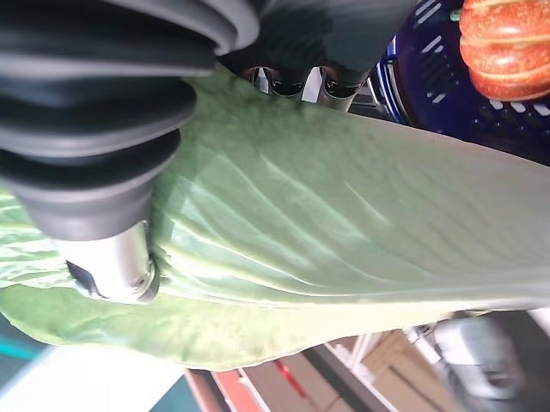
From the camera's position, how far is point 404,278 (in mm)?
91

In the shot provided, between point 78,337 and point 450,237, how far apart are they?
14.1 centimetres

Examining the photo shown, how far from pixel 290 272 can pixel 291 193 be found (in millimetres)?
25

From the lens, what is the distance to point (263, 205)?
83 mm

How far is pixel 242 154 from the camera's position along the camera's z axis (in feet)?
0.28

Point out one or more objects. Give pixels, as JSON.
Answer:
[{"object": "green leaves", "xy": [344, 223]}]

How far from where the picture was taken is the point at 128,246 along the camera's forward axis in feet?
0.23

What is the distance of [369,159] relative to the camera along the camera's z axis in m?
0.09

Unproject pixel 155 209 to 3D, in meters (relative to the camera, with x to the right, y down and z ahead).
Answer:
(-0.030, -0.002, 0.079)

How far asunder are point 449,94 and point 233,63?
493 millimetres

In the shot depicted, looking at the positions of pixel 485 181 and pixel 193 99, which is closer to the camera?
pixel 193 99

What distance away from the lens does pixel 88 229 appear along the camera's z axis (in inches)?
2.39

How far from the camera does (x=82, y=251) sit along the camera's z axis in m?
0.07

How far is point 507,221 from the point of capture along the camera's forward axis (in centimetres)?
9.1

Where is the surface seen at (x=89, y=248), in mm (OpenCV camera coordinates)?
(-41, 7, 66)

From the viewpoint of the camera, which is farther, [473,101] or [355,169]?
[473,101]

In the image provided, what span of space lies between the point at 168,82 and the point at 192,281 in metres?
0.06
